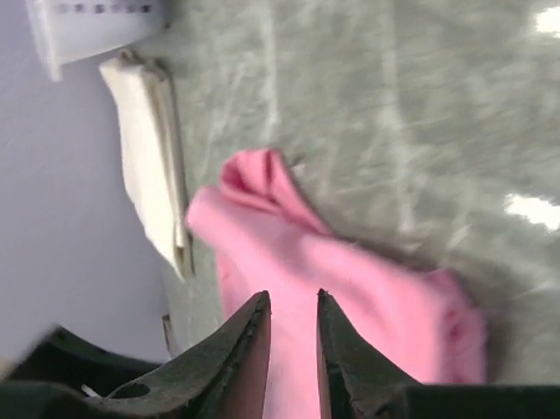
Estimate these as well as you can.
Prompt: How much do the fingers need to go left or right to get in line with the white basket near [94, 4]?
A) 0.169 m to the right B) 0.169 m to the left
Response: B)

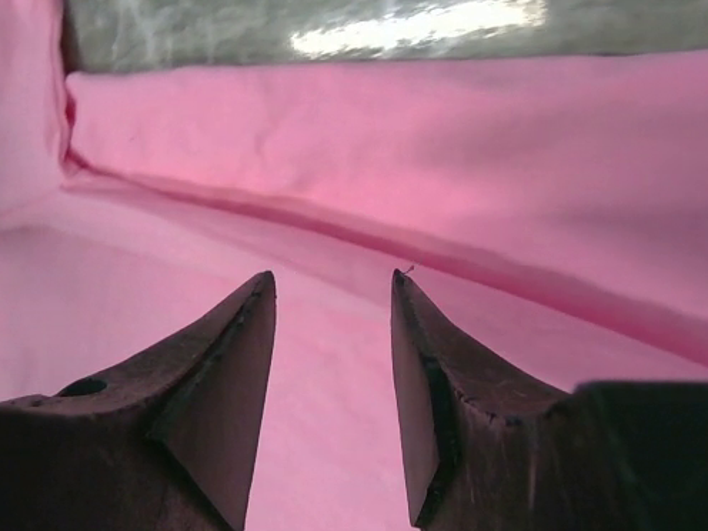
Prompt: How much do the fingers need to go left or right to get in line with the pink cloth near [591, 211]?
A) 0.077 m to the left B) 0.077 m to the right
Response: B)

